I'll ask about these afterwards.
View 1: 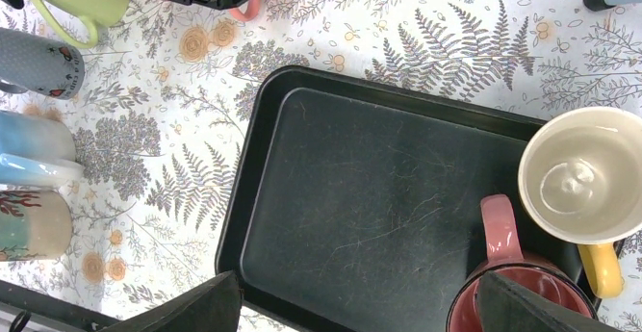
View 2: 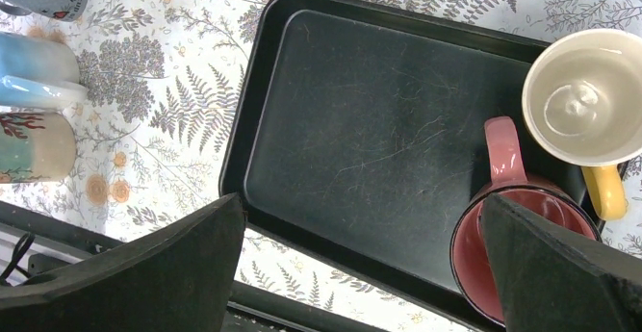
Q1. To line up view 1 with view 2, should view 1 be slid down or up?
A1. up

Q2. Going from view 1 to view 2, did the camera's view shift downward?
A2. yes

